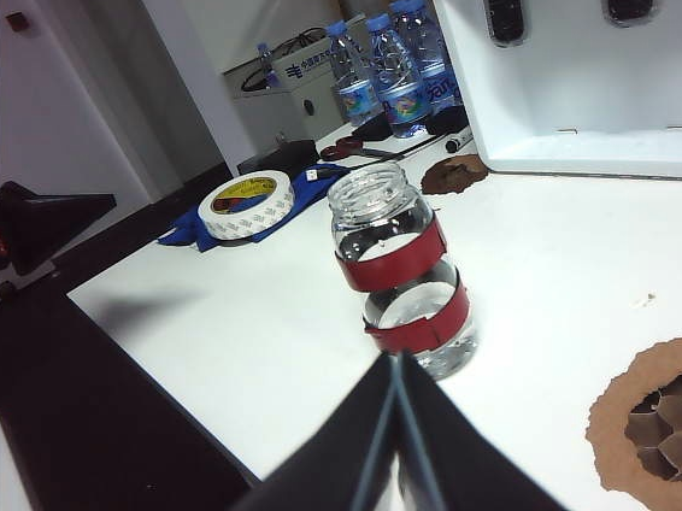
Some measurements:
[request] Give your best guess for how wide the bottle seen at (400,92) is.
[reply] 5.7 centimeters.
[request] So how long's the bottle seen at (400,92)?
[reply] 16.2 centimeters.
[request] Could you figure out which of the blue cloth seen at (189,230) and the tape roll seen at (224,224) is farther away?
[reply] The blue cloth.
